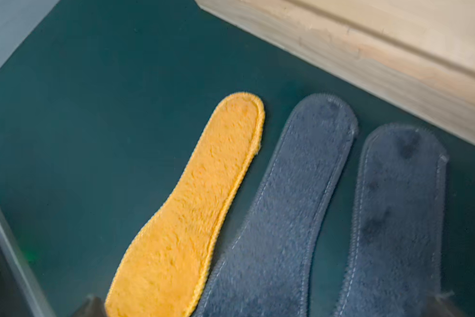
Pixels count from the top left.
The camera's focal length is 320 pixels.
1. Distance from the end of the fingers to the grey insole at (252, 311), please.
17 cm
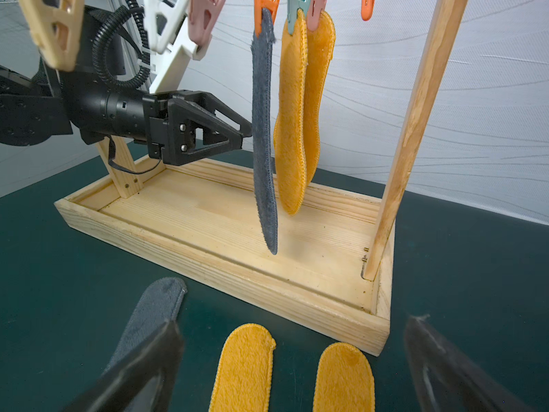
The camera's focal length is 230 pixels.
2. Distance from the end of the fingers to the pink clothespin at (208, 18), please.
25 cm
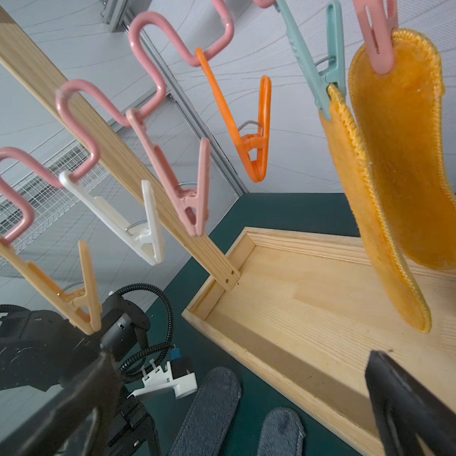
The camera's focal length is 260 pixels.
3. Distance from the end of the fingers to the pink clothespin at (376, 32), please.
18 cm
